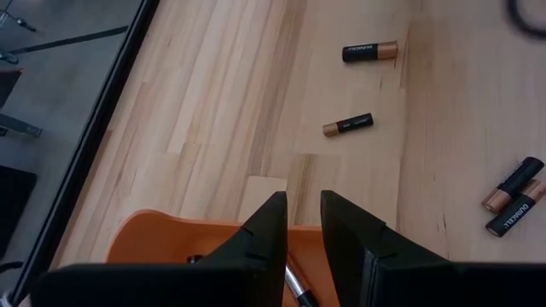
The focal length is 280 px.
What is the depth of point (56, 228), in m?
0.346
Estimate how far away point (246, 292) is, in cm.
3.7
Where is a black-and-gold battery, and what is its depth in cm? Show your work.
Location: (381, 50)
Endpoints: (342, 55), (398, 49)
Size in the image = √((398 − 342)² + (55 − 49)²) = 56 px
Physical size ≈ 4.9 cm
Depth = focal length × physical size / size in the image = 280 × 4.9 / 56 = 24.5 cm
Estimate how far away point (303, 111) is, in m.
0.271
